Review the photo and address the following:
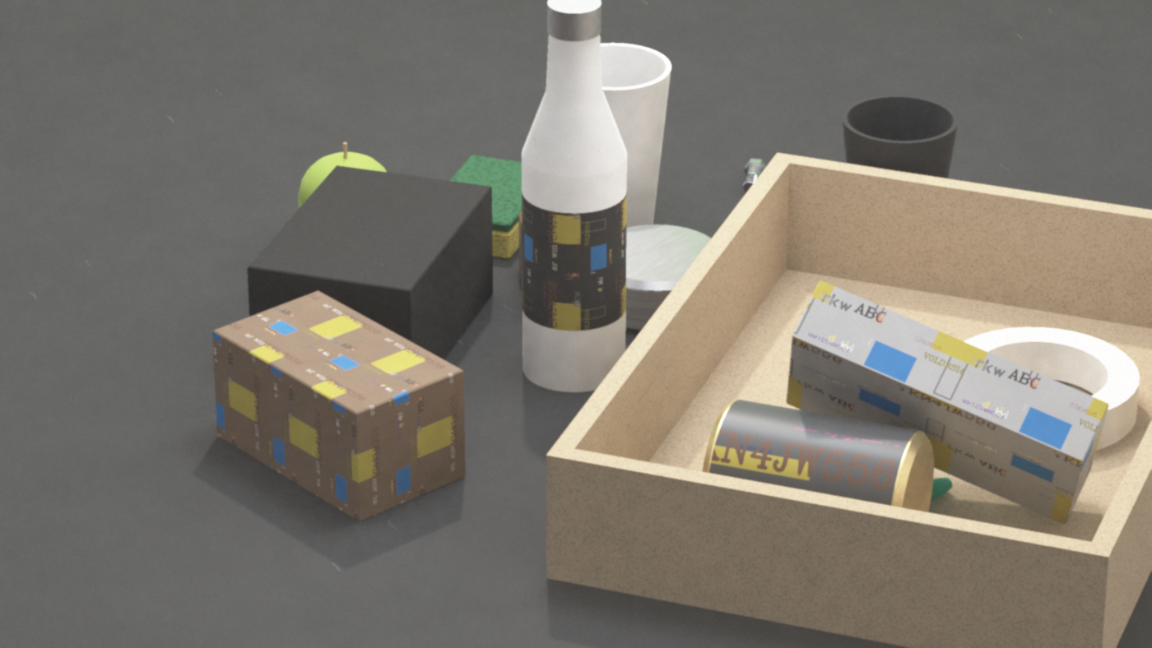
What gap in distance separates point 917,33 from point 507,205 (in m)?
0.434

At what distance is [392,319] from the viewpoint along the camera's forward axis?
224.2cm

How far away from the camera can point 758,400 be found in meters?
2.260

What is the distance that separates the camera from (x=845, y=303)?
82.32 inches

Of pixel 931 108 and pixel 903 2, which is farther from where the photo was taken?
pixel 903 2

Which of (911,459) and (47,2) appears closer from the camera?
(911,459)

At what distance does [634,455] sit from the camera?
85.31 inches

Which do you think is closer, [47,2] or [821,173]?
[821,173]

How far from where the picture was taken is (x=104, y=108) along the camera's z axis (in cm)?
262.9

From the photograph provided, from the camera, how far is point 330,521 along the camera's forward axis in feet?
7.032

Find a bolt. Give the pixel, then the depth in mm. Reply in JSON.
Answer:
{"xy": [753, 172], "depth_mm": 2517}

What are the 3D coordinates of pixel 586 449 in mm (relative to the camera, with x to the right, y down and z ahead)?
(5, 66, 2082)

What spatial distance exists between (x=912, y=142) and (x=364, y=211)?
333mm

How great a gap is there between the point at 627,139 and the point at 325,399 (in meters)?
0.351

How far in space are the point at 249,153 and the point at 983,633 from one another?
0.748 meters

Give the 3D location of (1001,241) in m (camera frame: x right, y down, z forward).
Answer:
(0.254, -0.049, 2.350)

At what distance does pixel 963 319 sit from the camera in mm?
2351

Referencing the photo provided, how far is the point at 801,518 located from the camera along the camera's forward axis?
2018 millimetres
